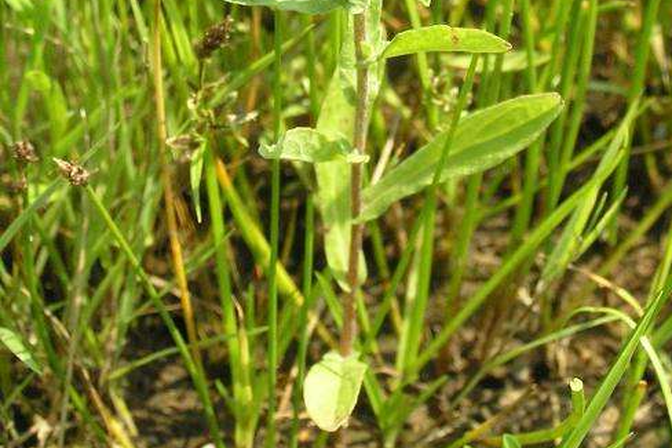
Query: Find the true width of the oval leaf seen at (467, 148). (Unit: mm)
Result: 9
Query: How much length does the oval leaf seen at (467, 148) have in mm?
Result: 41
